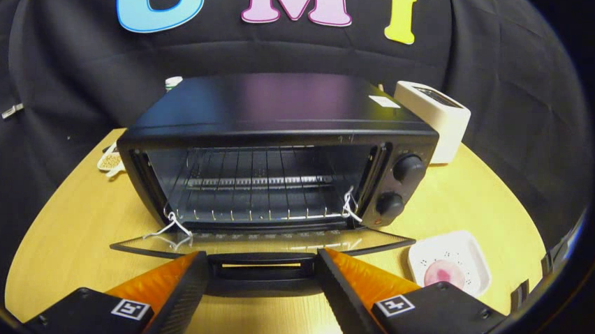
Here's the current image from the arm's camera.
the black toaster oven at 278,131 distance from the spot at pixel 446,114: 16.2 in
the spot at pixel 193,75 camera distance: 24.4 in
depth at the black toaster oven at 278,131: 7.5 in
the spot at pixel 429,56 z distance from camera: 29.7 in
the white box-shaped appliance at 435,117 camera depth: 16.8 in
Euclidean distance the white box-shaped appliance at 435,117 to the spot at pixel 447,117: 1.2 in
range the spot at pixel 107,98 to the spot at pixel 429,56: 50.5 in
